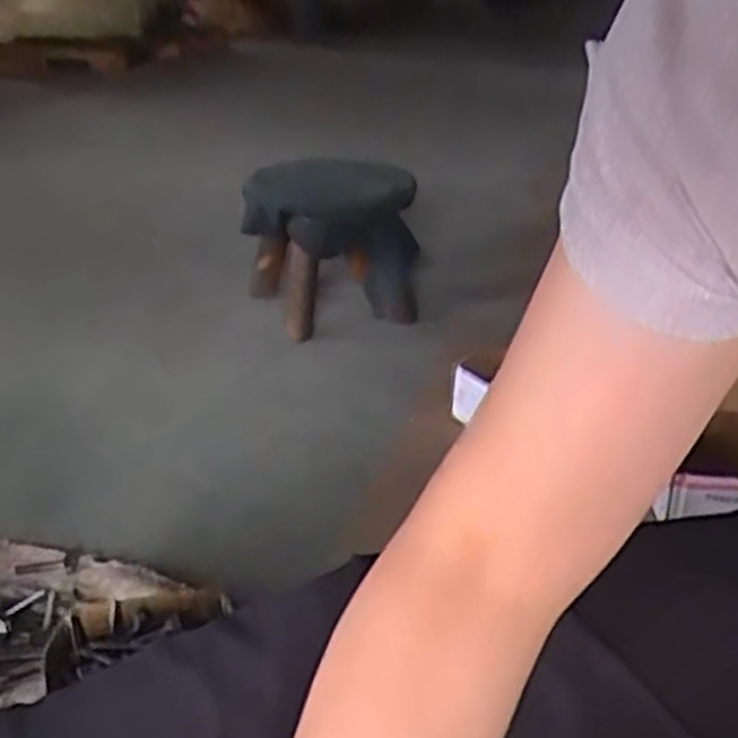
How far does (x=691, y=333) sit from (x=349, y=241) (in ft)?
3.910

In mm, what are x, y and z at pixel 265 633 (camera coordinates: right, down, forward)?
(-57, 144, 473)

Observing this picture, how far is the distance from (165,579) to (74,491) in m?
0.458

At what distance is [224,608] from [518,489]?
1.518 ft

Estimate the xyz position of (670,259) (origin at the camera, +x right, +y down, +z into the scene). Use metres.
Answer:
(0.093, -0.034, 0.271)

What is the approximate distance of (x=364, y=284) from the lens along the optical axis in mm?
1472

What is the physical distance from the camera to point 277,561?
102.3 cm

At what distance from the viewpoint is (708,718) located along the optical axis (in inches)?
17.48

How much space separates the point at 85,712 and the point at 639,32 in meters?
0.460

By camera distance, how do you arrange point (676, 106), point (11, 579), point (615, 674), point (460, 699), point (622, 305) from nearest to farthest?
point (676, 106) < point (622, 305) < point (460, 699) < point (615, 674) < point (11, 579)

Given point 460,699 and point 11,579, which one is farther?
point 11,579

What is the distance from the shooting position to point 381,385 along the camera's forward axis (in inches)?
56.09

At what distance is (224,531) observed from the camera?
3.270 feet

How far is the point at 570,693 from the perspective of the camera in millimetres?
452

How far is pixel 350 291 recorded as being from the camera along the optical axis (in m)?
1.469

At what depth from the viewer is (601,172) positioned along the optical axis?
282mm

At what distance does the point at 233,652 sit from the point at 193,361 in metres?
0.956

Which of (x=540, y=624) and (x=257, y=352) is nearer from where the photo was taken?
(x=540, y=624)

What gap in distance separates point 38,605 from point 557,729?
0.556 meters

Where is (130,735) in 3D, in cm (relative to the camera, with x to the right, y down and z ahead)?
(-13.4, 20.5, 48.7)

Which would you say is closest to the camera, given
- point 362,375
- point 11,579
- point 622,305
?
point 622,305

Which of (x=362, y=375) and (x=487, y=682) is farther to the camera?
(x=362, y=375)

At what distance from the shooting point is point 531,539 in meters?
0.334
